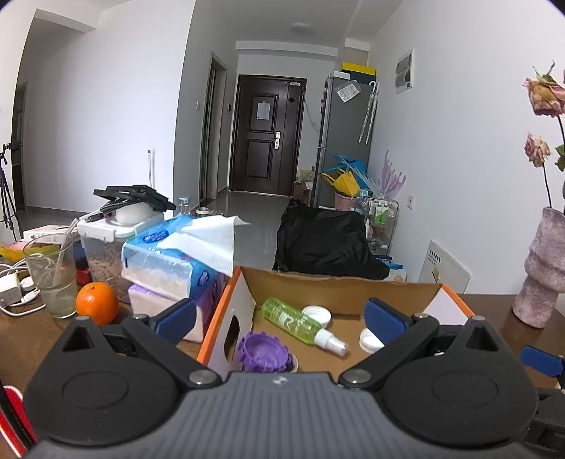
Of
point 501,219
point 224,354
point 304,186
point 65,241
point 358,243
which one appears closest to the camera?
point 224,354

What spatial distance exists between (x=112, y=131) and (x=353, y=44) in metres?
3.241

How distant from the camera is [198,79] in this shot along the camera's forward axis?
2574 millimetres

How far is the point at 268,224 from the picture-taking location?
319.4 centimetres

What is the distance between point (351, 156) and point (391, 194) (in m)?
0.932

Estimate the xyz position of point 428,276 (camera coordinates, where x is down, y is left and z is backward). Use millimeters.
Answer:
(232, -828, -1317)

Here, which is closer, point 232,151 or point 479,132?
point 479,132

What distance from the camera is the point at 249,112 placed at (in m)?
4.269

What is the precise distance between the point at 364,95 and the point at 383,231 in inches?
64.60

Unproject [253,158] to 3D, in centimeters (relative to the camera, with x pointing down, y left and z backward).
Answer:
(-136.0, 49.0, -453.8)

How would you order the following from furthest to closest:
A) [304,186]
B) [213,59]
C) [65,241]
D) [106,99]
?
[304,186] > [213,59] > [106,99] > [65,241]

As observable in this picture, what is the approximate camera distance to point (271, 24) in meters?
2.903

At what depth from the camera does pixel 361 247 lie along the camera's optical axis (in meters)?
1.411

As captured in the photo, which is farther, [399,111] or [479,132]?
[399,111]

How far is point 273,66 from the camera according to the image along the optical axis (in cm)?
392.5

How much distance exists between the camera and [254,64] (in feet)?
12.837

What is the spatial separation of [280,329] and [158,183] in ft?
8.386

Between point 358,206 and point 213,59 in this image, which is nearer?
point 358,206

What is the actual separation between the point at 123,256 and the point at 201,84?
10.263 ft

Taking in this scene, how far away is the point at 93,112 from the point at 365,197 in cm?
302.5

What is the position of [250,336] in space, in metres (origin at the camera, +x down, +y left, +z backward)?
(0.106, 0.033, -0.264)

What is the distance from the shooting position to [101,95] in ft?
6.950

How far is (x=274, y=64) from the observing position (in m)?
3.906
